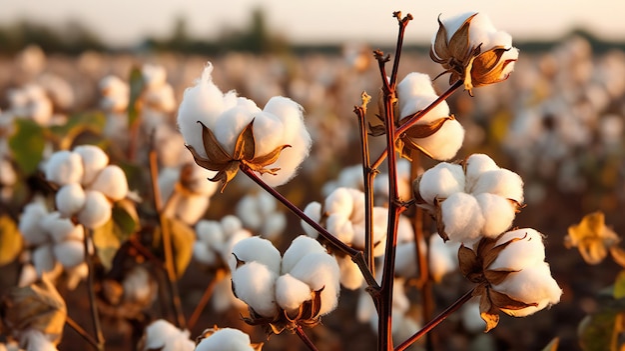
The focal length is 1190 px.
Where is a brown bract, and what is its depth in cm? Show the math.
Position in the image: (237, 157)
Edges: (191, 153), (290, 146)
Span in the image = sqrt((290 - 191)**2 + (153 - 146)**2) = 99 px
Physical span ~ 6.1 cm
Depth = focal length * physical span / span in the image = 1190 * 6.1 / 99 = 73.3 cm
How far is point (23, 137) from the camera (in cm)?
126.3
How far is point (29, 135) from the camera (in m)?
1.26
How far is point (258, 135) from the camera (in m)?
0.73
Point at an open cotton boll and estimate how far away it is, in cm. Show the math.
Position in the image: (530, 289)
Edges: (493, 289), (557, 284)
Span in the image = sqrt((557 - 493)**2 + (289 - 284)**2) = 64 px
Physical span ~ 3.8 cm
Depth = focal length * physical span / span in the image = 1190 * 3.8 / 64 = 70.7 cm
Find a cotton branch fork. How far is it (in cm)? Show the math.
Position in the image: (165, 239)
Edges: (151, 135), (181, 327)
Span in the image = sqrt((181 - 151)**2 + (327 - 135)**2) = 194 px
Physical span ~ 19.2 cm
Depth = focal length * physical span / span in the image = 1190 * 19.2 / 194 = 117.8 cm
